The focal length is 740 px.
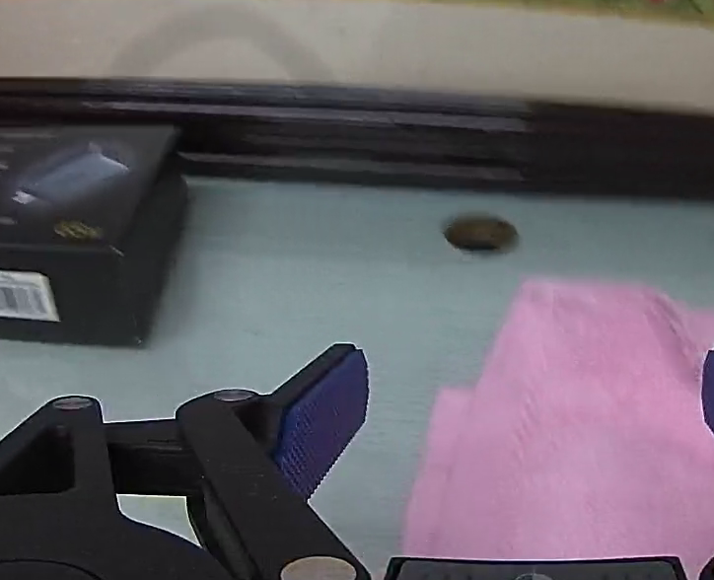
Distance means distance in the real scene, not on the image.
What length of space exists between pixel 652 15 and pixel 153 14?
258 millimetres

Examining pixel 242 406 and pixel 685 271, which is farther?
pixel 685 271

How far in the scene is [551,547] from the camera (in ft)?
0.611

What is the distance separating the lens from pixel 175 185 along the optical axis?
12.85 inches

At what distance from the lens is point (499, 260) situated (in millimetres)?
328

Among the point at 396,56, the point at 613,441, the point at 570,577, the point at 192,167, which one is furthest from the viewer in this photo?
the point at 192,167

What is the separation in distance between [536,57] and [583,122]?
0.040 m

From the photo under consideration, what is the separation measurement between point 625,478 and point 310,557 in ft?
0.526

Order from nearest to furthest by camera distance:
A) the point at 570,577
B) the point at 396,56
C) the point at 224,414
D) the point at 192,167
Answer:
the point at 570,577 → the point at 224,414 → the point at 396,56 → the point at 192,167

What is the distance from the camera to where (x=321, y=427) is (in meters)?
0.129

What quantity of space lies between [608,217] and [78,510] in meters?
0.327

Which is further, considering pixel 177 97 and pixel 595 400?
pixel 177 97

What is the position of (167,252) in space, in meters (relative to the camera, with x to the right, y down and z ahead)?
(-0.084, -0.014, 0.317)

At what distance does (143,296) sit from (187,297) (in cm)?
2.9

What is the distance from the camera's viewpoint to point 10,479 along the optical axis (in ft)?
0.283

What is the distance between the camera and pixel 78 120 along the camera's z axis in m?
0.371

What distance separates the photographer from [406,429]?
0.822 feet

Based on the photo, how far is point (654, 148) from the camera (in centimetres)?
34.6

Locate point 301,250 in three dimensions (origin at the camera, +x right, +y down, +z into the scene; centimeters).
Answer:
(-2.6, -1.8, 33.6)

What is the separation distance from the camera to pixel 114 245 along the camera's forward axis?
10.04 inches

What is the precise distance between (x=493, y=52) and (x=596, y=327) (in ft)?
0.510

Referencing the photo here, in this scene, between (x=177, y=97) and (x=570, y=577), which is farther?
(x=177, y=97)

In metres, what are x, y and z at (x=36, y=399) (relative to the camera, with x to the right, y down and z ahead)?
(-0.123, 0.044, 0.259)
